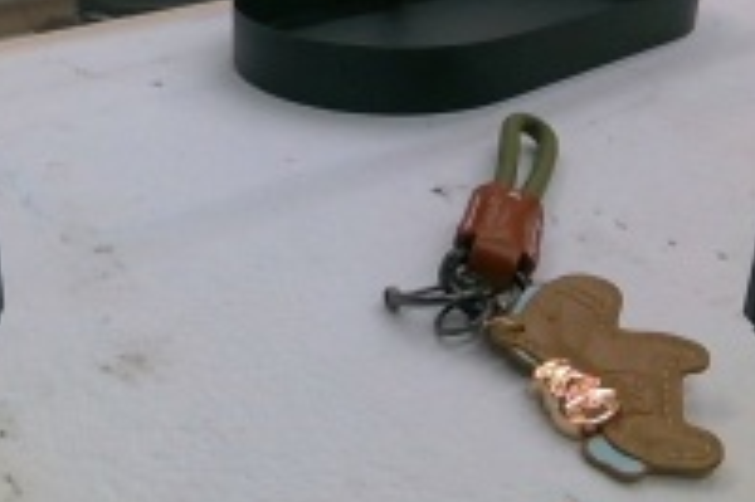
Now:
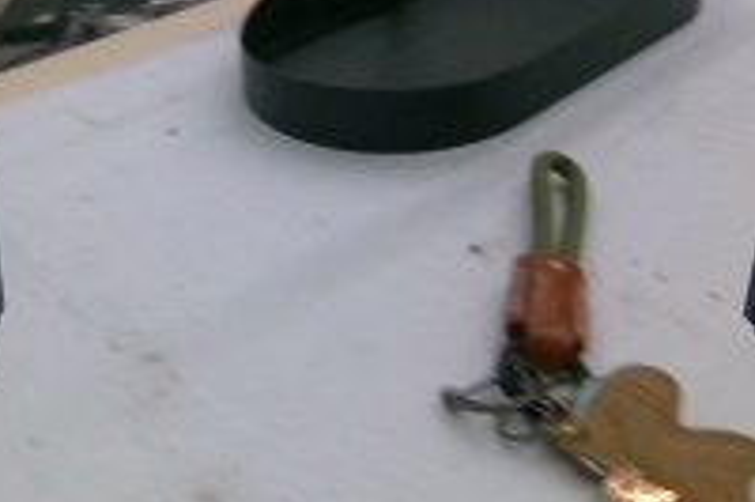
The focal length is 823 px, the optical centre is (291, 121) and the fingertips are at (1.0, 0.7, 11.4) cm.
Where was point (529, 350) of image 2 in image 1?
[475, 261]
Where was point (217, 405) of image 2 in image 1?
[157, 290]
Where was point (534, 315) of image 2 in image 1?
[483, 229]
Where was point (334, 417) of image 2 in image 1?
[273, 306]
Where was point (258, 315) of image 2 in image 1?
[213, 225]
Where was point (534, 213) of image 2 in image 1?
[499, 161]
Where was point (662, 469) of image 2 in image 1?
[595, 361]
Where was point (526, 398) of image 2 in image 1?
[465, 293]
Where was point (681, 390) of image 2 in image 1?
[622, 297]
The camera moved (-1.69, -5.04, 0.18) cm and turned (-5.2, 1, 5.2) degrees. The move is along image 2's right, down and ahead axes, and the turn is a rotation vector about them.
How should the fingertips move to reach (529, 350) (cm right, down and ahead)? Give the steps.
In image 1: (475, 261)
Lens distortion: small
Without the rotation = (475, 261) rotated by (5.2, -1, -5.2) degrees = (467, 169)
Disparity in y = 169 - 350 = -181 px
Pixels from centre = 169 - 121 = 48 px
Depth = (focal length * move down - pixels from centre * move ahead) / disparity = (823 * (-5.04) - 48 * 0.18) / (-181) = (-4147.92 - 8.64) / (-181) = -4156.56 / (-181) = 23.0 cm
Right of the camera = (x - centre x) * depth / focal length = (529 - 291) * 23.0 / 823 = 6.7 cm
Down from the camera = (y - centre y) * depth / focal length = (350 - 121) * 23.0 / 823 = 6.4 cm
From the fingertips = (right, down, depth) - fingertips = (6.7, 6.4, 23.0) - (1.0, 0.7, 11.4) = (5.7, 5.7, 11.6) cm
Would closing now pinch that exact spot? no
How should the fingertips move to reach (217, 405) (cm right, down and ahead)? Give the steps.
In image 1: (157, 290)
Lens distortion: small
Without the rotation = (157, 290) rotated by (5.2, -1, -5.2) degrees = (157, 226)
Disparity in y = 226 - 405 = -179 px
Pixels from centre = 226 - 121 = 105 px
Depth = (focal length * move down - pixels from centre * move ahead) / disparity = (823 * (-5.04) - 105 * 0.18) / (-179) = (-4147.92 - 18.9) / (-179) = -4166.82 / (-179) = 23.3 cm
Right of the camera = (x - centre x) * depth / focal length = (217 - 291) * 23.3 / 823 = -2.1 cm
Down from the camera = (y - centre y) * depth / focal length = (405 - 121) * 23.3 / 823 = 8.0 cm
From the fingertips = (right, down, depth) - fingertips = (-2.1, 8.0, 23.3) - (1.0, 0.7, 11.4) = (-3.1, 7.3, 11.9) cm
Would closing now pinch that exact spot? no
